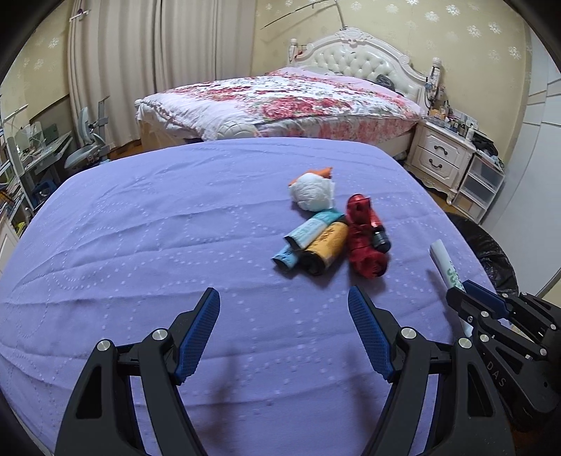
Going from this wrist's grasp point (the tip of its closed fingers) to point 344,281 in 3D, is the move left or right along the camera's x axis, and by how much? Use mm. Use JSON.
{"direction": "right", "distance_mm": 51}

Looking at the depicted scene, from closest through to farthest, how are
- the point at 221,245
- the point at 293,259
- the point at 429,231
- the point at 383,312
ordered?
the point at 383,312 → the point at 293,259 → the point at 221,245 → the point at 429,231

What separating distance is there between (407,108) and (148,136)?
2043mm

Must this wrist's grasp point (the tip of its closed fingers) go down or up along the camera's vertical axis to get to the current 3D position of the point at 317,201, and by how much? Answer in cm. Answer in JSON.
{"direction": "up", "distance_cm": 7.0}

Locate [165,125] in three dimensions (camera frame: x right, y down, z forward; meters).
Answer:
(-0.489, -0.457, 0.705)

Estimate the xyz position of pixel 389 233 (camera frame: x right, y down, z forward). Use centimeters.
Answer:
(11.5, -0.3, 21.3)

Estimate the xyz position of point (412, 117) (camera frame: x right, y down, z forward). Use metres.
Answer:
(0.890, -0.816, 1.126)

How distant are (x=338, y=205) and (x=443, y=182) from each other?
5.639 feet

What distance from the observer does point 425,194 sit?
0.28 meters

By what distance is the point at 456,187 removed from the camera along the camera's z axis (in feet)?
4.24

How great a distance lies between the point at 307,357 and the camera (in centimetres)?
12.6

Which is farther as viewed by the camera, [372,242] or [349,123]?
[349,123]

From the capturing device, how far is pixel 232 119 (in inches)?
19.12

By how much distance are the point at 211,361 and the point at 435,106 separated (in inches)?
88.94

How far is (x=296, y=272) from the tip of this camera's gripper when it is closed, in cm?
4.7

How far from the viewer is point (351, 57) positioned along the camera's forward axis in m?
1.60

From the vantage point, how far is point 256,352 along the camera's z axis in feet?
0.42

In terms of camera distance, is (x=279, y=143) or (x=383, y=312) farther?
(x=279, y=143)

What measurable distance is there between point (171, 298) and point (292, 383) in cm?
11.0

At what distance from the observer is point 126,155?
188.2 cm

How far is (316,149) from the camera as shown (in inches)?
14.10

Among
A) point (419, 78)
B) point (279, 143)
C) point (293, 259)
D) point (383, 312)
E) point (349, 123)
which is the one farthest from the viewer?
point (419, 78)

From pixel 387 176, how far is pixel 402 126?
4.044 ft

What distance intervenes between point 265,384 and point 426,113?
2226mm

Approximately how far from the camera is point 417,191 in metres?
0.28

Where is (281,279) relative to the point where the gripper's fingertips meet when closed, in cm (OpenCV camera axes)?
(-0.2, 0.0, 3.9)

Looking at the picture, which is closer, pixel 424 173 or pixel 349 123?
pixel 349 123
